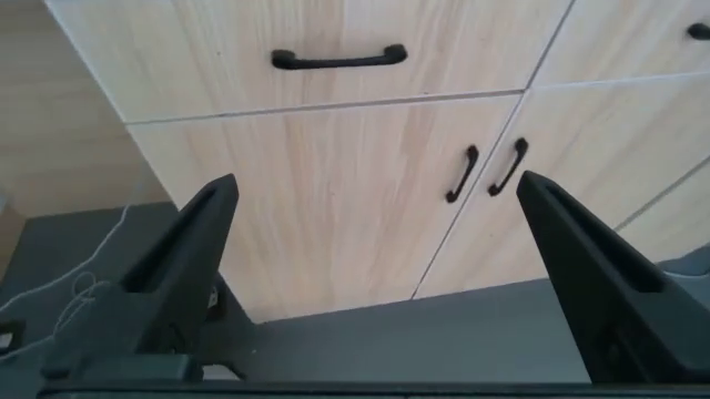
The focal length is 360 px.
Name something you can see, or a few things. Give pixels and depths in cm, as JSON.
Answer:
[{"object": "cupboard doors", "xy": [332, 200], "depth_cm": 57.4}, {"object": "drawer handle", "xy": [338, 63], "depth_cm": 32.7}]

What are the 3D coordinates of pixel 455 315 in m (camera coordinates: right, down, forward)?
(0.318, 0.353, 1.107)

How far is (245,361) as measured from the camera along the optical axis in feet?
3.356

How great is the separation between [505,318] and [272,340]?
704 mm

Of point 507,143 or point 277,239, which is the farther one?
point 277,239

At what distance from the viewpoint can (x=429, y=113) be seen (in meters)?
0.430

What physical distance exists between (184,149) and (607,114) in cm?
58.3

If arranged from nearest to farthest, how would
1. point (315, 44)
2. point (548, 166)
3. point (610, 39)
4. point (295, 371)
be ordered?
point (315, 44), point (610, 39), point (548, 166), point (295, 371)

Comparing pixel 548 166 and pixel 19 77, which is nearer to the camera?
pixel 548 166

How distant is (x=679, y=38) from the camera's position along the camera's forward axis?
419 mm

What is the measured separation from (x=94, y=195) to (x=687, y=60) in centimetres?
155.0

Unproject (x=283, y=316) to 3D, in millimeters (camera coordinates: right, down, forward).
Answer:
(-201, 343, 1067)

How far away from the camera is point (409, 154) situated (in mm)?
501

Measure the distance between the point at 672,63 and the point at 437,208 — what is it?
0.389 metres

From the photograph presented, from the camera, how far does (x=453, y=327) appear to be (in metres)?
1.092

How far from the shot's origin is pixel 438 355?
1.056 metres

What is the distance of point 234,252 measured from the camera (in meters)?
0.677

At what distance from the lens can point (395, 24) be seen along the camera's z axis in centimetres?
31.5
